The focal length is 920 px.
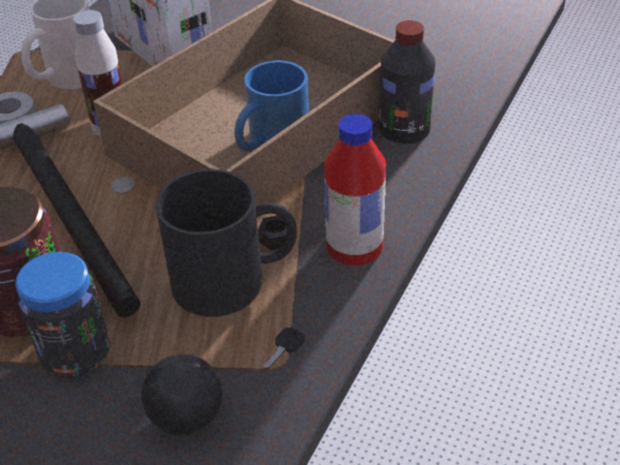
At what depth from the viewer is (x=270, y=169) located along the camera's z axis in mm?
953

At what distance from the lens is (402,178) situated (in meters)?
1.006

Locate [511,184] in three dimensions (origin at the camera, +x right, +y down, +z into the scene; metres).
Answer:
(0.519, -0.124, 2.375)

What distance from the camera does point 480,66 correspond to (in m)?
1.163

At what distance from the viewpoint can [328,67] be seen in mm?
1160

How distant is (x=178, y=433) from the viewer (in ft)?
2.442

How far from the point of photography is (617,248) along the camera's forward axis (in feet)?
7.199

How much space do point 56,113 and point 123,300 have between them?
32.0 cm

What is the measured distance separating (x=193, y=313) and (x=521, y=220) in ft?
5.081

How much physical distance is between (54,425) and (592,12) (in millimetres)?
2634

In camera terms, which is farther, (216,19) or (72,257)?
(216,19)

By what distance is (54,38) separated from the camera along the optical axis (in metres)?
1.096

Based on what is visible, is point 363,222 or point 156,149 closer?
point 363,222

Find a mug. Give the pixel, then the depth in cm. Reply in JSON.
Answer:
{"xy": [54, 42], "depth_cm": 109.9}

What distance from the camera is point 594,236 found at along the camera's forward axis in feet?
7.302

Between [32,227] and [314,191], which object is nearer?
[32,227]

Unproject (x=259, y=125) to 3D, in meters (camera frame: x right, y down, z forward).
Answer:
(-0.056, -0.117, 1.006)

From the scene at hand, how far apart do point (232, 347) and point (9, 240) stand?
21.6cm
